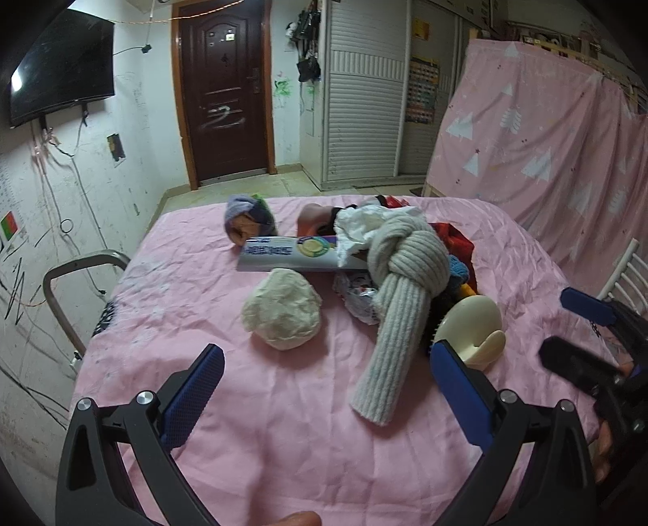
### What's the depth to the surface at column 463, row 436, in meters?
about 0.12m

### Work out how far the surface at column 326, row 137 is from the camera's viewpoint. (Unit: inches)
about 69in

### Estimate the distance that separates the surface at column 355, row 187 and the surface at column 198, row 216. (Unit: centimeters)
about 202cm

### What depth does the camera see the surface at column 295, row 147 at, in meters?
about 2.31m

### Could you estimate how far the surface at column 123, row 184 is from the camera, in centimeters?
about 116cm

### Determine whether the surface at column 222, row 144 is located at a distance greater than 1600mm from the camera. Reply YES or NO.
YES

